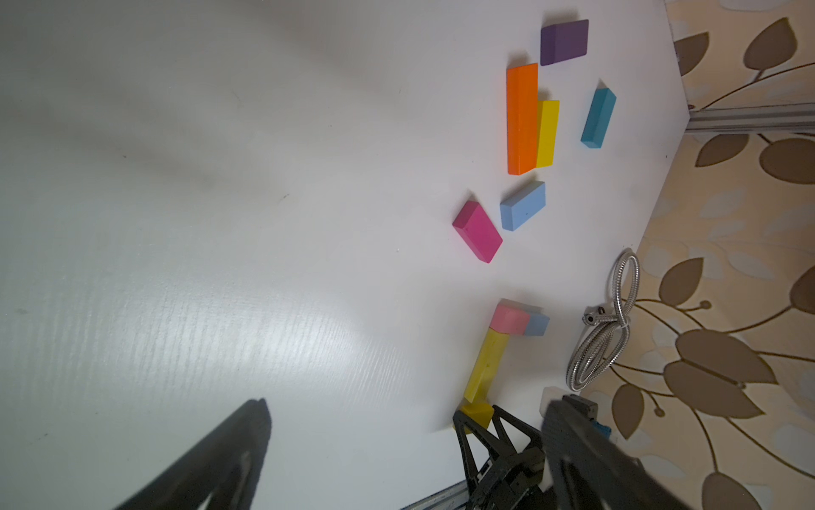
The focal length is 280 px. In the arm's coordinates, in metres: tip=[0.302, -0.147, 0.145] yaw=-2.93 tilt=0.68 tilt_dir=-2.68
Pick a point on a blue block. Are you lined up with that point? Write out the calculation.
Blue block: pixel (604, 100)
Going straight down, the gripper lands at: (288, 284)
Offset right in the picture ≈ 0.376 m
Offset up in the picture ≈ 0.137 m
Picture right, in the arm's axes = (cos(yaw), sin(yaw)) = (cos(-2.93), sin(-2.93)) = (-0.978, -0.210)
Picture up, in the arm's axes = (-sin(yaw), cos(yaw)) = (0.210, -0.978)
Move = offset right * picture right + offset up * picture up = 0.376 * (-0.978, -0.210) + 0.137 * (0.210, -0.978) = (-0.339, -0.213) m
Goal = tip + move = (0.302, -0.147) + (-0.339, -0.213) = (-0.037, -0.360) m
Distance to move = sqrt((-0.339)^2 + (-0.213)^2) = 0.400 m
Lined up (within 0.02 m)? 0.400 >= 0.02, so no
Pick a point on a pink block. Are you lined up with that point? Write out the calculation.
Pink block: pixel (473, 225)
Going straight down, the gripper lands at: (288, 284)
Offset right in the picture ≈ 0.164 m
Offset up in the picture ≈ 0.019 m
Picture right, in the arm's axes = (cos(yaw), sin(yaw)) = (cos(-2.93), sin(-2.93)) = (-0.978, -0.210)
Picture up, in the arm's axes = (-sin(yaw), cos(yaw)) = (0.210, -0.978)
Move = offset right * picture right + offset up * picture up = 0.164 * (-0.978, -0.210) + 0.019 * (0.210, -0.978) = (-0.156, -0.053) m
Goal = tip + move = (0.302, -0.147) + (-0.156, -0.053) = (0.146, -0.200) m
Distance to move = sqrt((-0.156)^2 + (-0.053)^2) = 0.165 m
Lined up (within 0.02 m)? 0.165 >= 0.02, so no
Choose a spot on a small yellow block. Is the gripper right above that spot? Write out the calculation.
Small yellow block: pixel (547, 107)
Going straight down, the gripper lands at: (288, 284)
Offset right in the picture ≈ 0.254 m
Offset up in the picture ≈ 0.120 m
Picture right, in the arm's axes = (cos(yaw), sin(yaw)) = (cos(-2.93), sin(-2.93)) = (-0.978, -0.210)
Picture up, in the arm's axes = (-sin(yaw), cos(yaw)) = (0.210, -0.978)
Move = offset right * picture right + offset up * picture up = 0.254 * (-0.978, -0.210) + 0.120 * (0.210, -0.978) = (-0.223, -0.171) m
Goal = tip + move = (0.302, -0.147) + (-0.223, -0.171) = (0.079, -0.318) m
Distance to move = sqrt((-0.223)^2 + (-0.171)^2) = 0.281 m
Lined up (within 0.02 m)? 0.281 >= 0.02, so no
